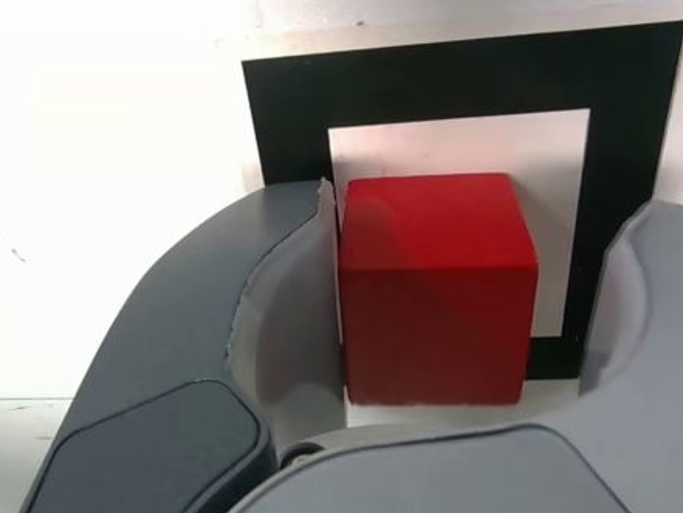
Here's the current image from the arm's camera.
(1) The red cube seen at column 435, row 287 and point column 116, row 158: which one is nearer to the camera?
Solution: red cube seen at column 435, row 287
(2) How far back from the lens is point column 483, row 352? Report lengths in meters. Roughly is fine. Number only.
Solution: 0.13
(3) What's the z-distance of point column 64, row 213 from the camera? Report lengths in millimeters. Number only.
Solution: 165
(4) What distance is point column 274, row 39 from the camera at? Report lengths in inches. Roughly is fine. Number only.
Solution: 5
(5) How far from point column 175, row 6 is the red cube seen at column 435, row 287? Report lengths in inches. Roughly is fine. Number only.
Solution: 3
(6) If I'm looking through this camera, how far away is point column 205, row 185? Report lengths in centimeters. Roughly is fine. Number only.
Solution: 16
